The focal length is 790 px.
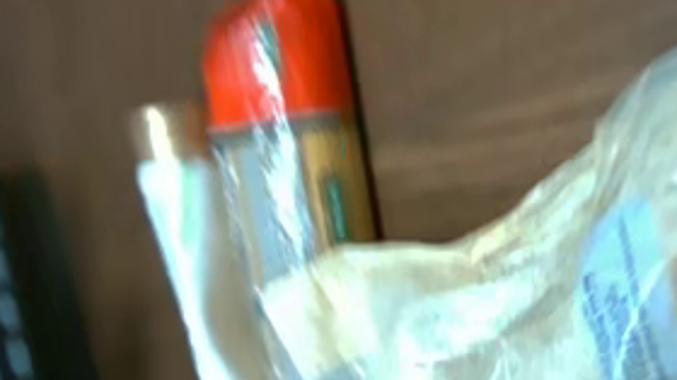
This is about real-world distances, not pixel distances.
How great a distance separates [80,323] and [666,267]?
22.06 inches

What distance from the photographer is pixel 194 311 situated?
39.1 centimetres

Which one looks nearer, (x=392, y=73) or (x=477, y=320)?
(x=477, y=320)

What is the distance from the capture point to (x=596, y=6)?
0.249 meters

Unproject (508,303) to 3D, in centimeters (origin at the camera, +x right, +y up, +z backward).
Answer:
(5.9, -3.9, -26.4)

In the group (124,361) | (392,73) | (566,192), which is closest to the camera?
(566,192)

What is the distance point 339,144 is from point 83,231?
1.191 ft

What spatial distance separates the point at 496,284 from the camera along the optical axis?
26.8cm

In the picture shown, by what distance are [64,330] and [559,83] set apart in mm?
509

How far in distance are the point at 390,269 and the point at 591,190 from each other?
0.089m

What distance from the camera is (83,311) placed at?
0.670 meters

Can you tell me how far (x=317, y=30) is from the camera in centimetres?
34.1

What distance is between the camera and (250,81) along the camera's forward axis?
0.348 meters

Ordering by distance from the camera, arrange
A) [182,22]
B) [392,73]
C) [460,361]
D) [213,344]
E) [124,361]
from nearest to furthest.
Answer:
[460,361], [392,73], [213,344], [182,22], [124,361]

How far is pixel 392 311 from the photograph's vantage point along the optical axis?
0.305 metres

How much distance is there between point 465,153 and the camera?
304 millimetres

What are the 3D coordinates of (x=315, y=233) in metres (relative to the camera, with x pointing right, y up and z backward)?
(-0.008, -0.019, -0.337)

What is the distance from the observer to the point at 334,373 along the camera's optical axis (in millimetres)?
333

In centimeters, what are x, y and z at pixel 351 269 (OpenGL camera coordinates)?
(0.6, -3.2, -31.8)

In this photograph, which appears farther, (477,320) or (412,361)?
(412,361)

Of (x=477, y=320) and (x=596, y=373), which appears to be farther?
(x=477, y=320)

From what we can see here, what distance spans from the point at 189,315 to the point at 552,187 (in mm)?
203

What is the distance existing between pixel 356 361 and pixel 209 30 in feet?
0.688
